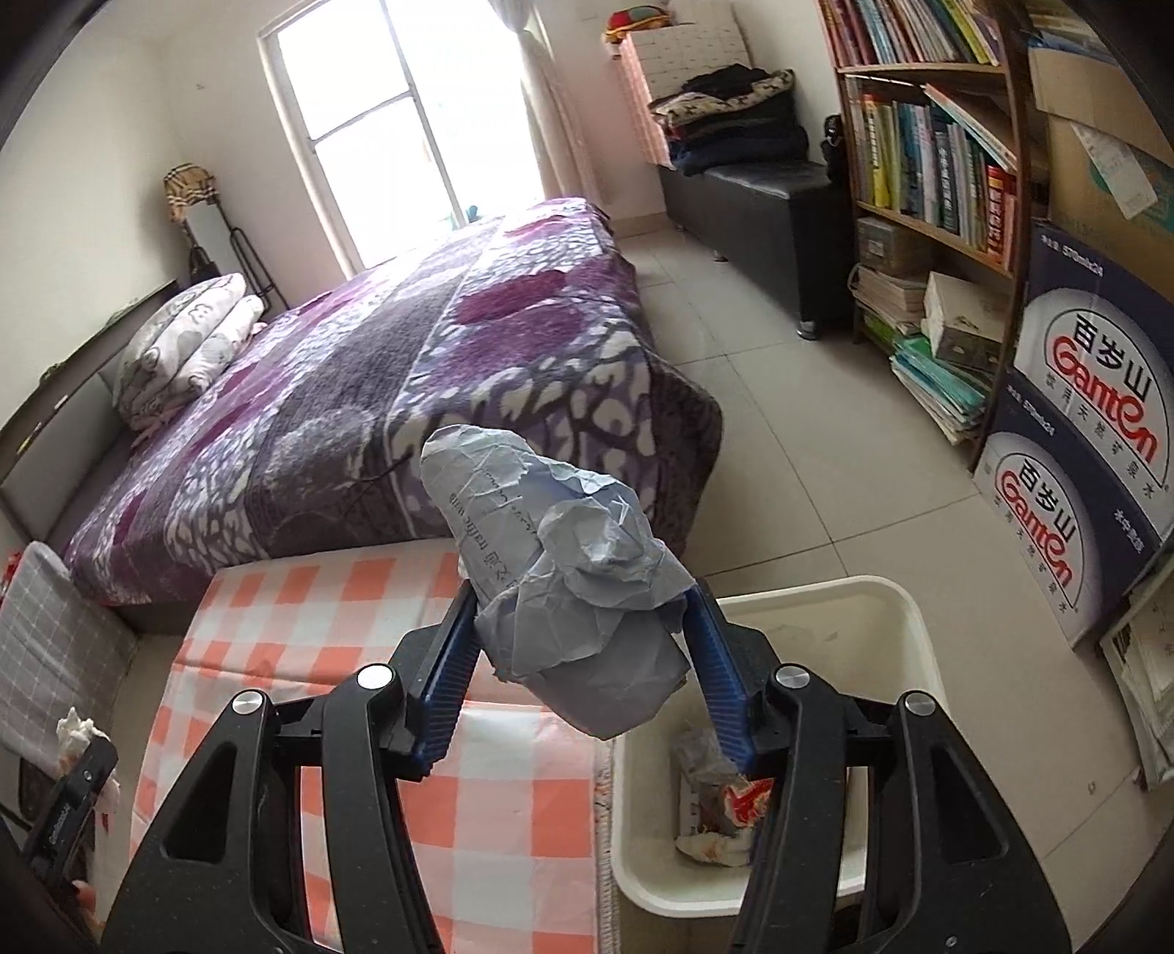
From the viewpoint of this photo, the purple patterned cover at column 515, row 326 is 54.7 cm away.
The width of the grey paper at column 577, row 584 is 4.4 cm.
